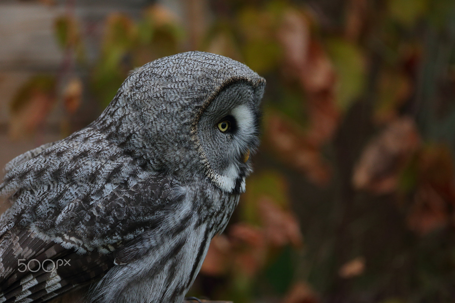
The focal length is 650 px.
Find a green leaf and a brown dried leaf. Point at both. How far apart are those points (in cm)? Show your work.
Green leaf: at (347, 71), depth ≈ 89.9 cm
Brown dried leaf: at (386, 157), depth ≈ 93.3 cm
Difference in the image plane ≈ 13.5 cm
Depth difference = 93.3 − 89.9 = 3.4 cm
Distance = √(difference in the image plane² + depth difference²) = √(13.5² + 3.4²) = 13.9 cm
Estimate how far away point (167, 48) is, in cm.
87.2
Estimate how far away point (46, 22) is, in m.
1.029
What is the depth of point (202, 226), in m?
0.632
